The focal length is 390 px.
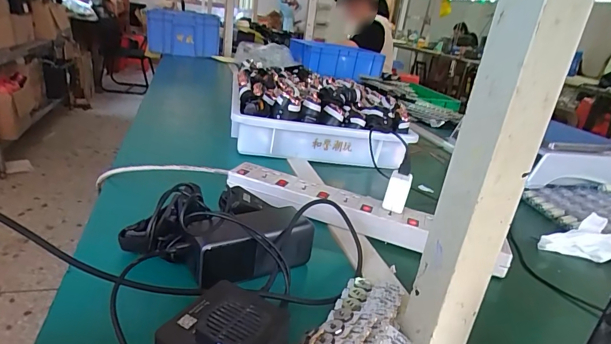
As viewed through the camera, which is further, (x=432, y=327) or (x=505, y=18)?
(x=432, y=327)

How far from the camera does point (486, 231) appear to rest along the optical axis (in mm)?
288

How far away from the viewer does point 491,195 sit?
0.903 ft

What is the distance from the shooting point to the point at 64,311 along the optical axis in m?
0.36

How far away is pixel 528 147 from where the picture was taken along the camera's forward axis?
0.27 metres

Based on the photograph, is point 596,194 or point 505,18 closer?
point 505,18

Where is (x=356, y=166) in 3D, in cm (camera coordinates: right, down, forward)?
(10.6, -1.1, 80.8)

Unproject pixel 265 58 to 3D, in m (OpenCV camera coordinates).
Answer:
(-0.224, -0.640, 2.189)

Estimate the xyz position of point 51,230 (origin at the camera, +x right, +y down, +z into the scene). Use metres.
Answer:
(-1.191, 0.273, 1.828)

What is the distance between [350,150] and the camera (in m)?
0.78

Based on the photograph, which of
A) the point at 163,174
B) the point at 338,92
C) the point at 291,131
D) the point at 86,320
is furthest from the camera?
the point at 338,92

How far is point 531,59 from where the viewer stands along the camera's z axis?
0.24m

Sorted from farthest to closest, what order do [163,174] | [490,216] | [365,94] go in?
1. [365,94]
2. [163,174]
3. [490,216]

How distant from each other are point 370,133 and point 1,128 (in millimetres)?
2438

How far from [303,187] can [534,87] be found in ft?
1.16

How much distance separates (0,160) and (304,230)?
8.692ft

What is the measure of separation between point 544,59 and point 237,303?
0.27 meters

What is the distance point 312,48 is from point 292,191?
153.2 centimetres

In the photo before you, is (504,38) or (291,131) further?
(291,131)

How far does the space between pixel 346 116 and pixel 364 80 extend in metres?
0.92

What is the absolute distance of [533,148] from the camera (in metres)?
0.27

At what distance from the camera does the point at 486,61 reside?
0.880ft

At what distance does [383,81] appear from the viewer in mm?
1549
